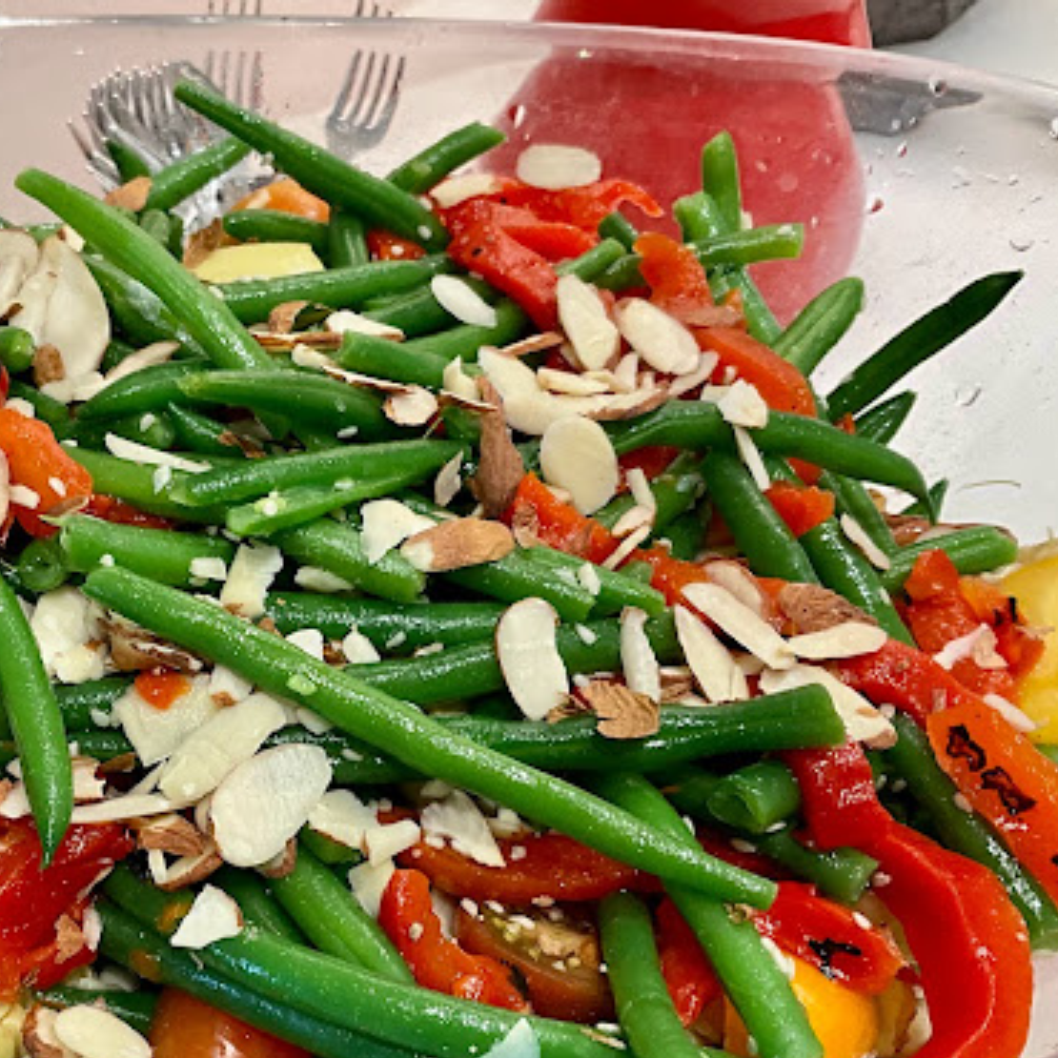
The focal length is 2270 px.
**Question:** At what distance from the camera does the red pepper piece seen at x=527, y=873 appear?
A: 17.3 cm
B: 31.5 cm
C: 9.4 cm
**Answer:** B

